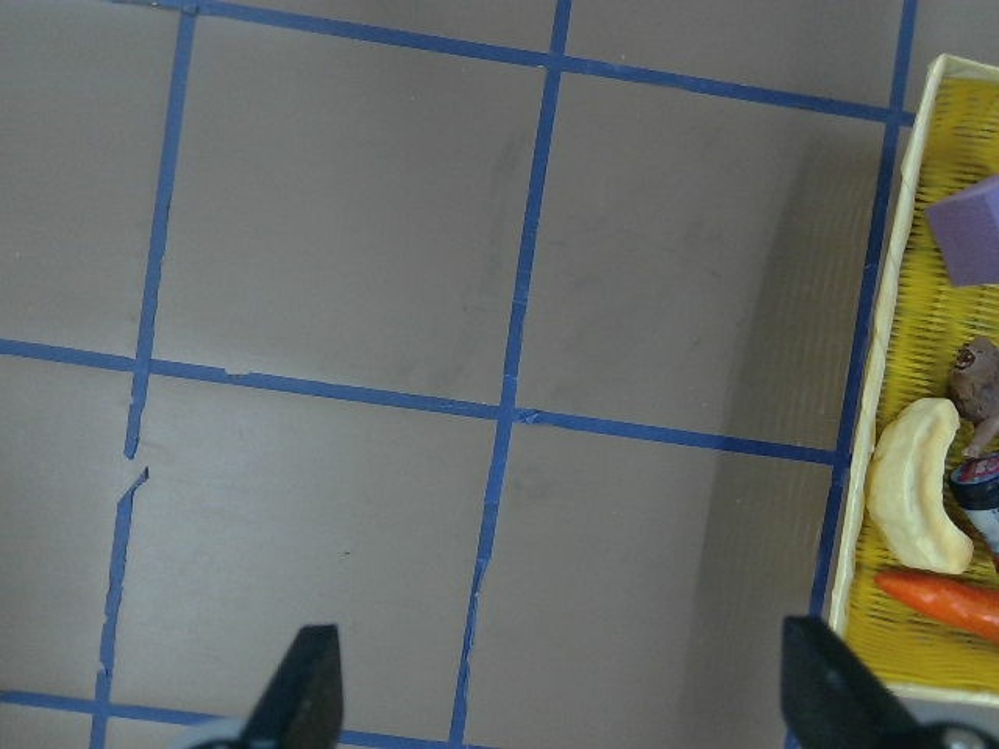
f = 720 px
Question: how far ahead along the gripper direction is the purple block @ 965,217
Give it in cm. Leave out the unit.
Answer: 30.7

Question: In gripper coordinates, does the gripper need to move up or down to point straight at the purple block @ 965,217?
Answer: up

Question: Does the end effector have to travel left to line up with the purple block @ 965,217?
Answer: no

